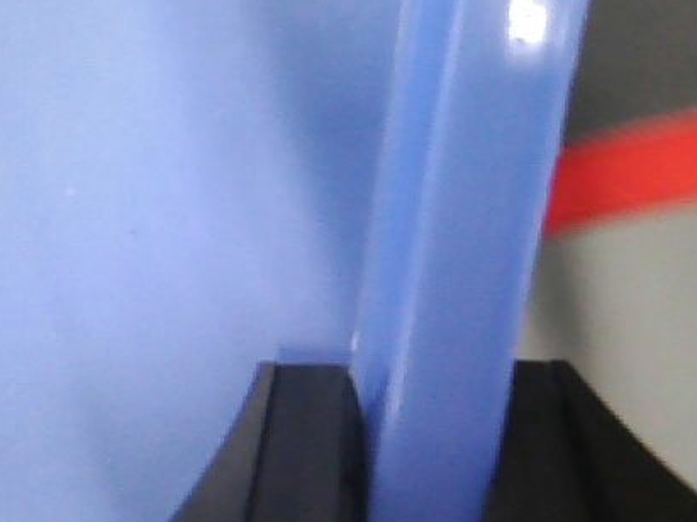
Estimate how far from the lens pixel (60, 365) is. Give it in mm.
Depth: 154 millimetres.
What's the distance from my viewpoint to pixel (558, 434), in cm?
Around 9.6 centimetres.
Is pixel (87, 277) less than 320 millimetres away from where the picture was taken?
yes
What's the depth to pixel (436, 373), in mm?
About 90 millimetres.
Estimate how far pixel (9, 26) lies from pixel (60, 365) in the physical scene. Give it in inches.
My estimate is 2.3 inches.
